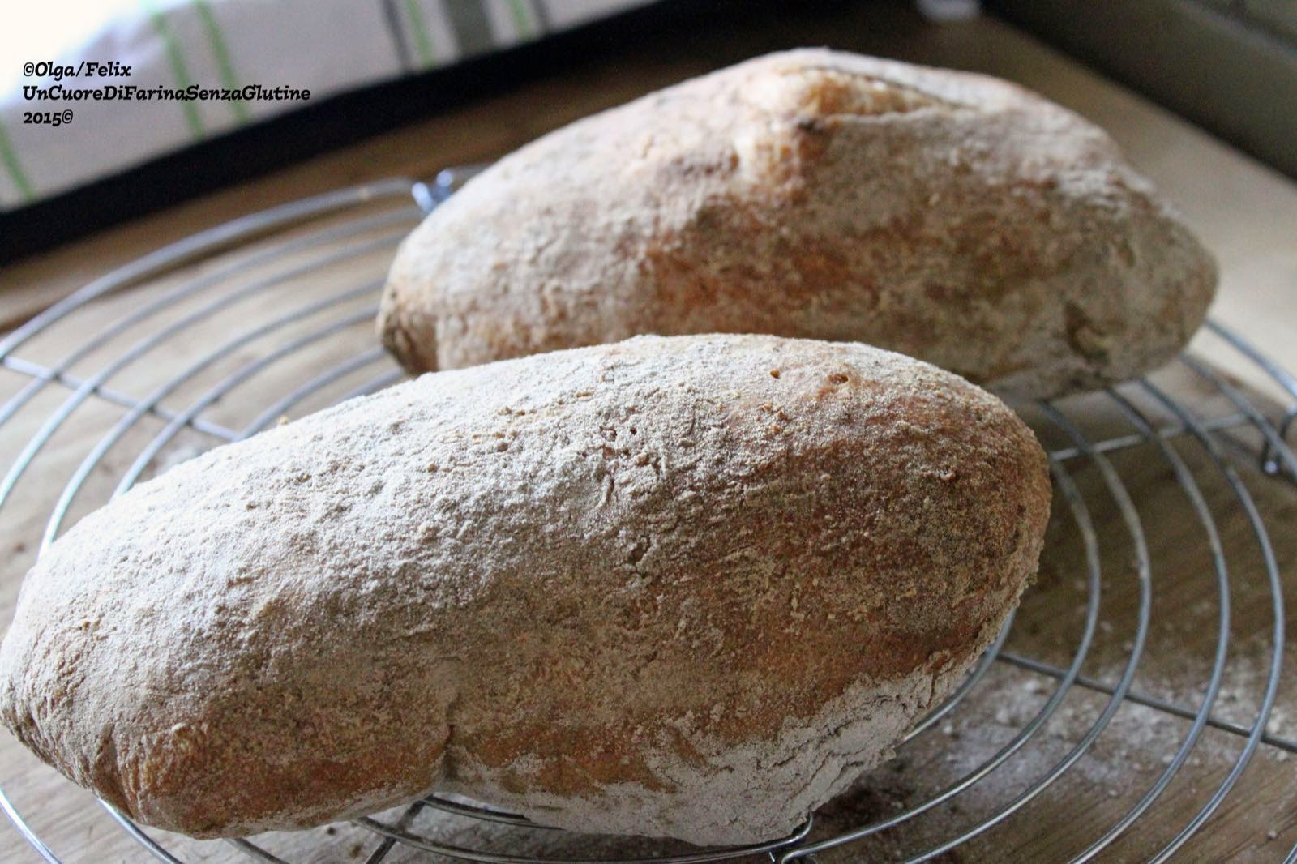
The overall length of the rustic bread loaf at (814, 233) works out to 20.0 cm.
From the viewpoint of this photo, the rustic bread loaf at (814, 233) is 47.7 cm away.
